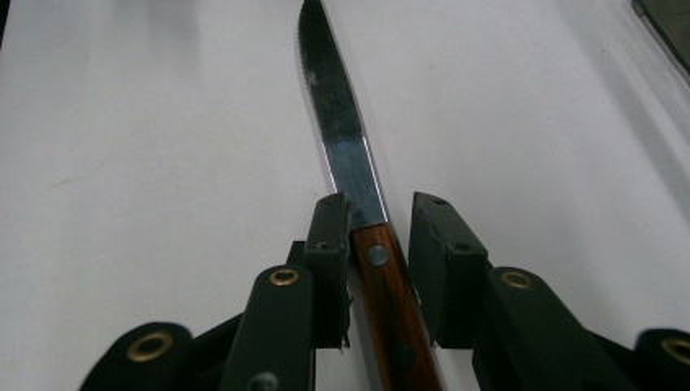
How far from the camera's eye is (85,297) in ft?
0.338

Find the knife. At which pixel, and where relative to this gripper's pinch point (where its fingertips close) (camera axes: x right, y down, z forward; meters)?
(358, 202), offset (-0.005, -0.005, -0.020)

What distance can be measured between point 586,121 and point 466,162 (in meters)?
0.048

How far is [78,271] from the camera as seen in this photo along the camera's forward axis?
0.347 feet

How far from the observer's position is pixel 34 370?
0.314 feet

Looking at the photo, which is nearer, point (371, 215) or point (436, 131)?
point (371, 215)

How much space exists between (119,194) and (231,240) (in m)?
0.042

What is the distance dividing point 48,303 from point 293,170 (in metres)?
0.082

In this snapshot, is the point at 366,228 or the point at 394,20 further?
the point at 394,20

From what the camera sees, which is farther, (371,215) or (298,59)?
(298,59)

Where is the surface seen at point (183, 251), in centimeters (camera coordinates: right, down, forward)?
(-5.0, 1.7, 10.8)

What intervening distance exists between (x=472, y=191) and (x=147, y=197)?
0.106 meters

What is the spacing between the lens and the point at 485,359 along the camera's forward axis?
0.065 m

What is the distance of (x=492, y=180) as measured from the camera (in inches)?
4.60

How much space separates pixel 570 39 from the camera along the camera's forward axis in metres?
0.140

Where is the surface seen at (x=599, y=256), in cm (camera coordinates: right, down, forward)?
(7.8, 1.9, 10.7)

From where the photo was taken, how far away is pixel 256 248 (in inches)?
4.26

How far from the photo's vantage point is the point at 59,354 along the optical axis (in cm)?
9.7
